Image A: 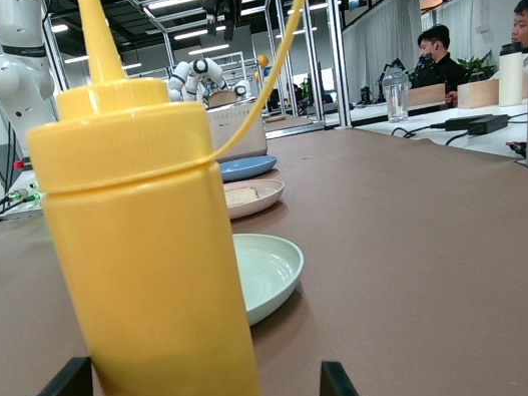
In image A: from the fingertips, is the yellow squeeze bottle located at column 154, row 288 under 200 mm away yes
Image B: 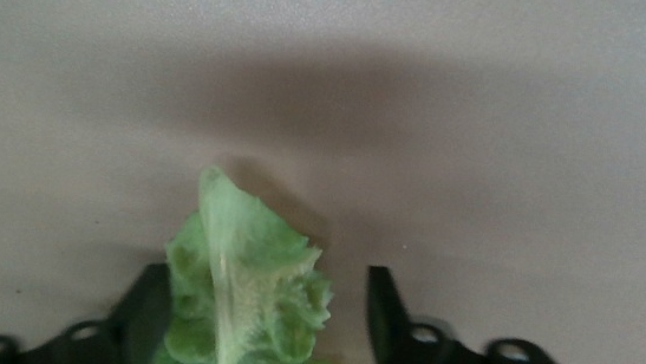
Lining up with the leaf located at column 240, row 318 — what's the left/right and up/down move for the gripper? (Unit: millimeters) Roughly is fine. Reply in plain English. You point straight at the leaf located at column 240, row 318 after moving 10 mm to the left and 5 mm down.
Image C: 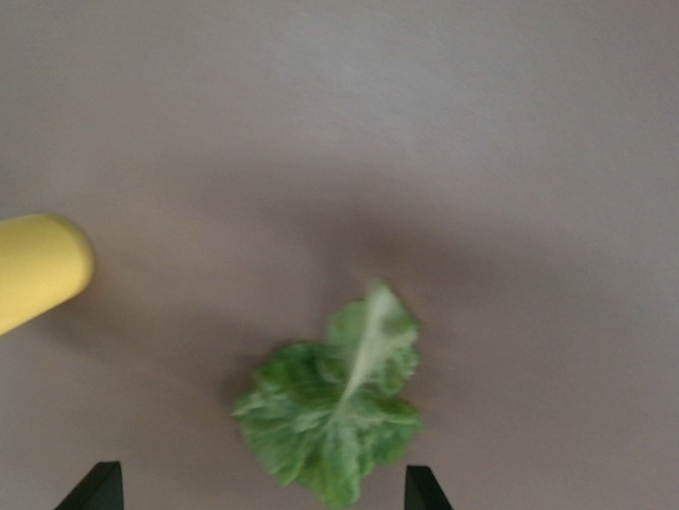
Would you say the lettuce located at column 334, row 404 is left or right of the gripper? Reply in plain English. The side of the gripper that the lettuce located at column 334, row 404 is on is the right.
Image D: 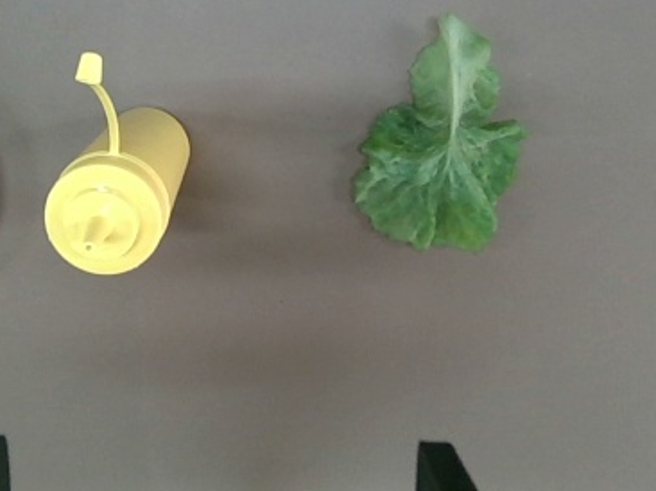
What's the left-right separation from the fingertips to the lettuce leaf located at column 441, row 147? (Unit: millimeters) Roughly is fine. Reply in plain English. Taken left-right from the claw, the lettuce leaf located at column 441, row 147 is located 140 mm to the right.
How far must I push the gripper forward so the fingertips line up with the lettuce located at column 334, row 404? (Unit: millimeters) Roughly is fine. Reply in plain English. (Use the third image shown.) Projected onto the approach axis, the distance from the fingertips to the lettuce located at column 334, row 404 comes to 152 mm.
